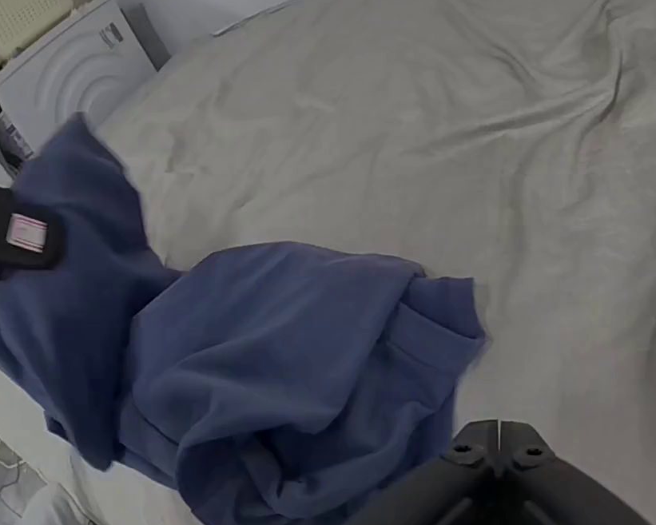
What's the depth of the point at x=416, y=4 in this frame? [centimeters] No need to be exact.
59 cm
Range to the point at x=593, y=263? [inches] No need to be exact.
8 in
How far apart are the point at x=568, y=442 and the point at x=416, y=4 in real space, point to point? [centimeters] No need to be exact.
63 cm
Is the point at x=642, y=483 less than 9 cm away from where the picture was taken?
No
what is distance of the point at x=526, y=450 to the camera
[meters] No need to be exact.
0.08 m
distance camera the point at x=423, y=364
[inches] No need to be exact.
8 in
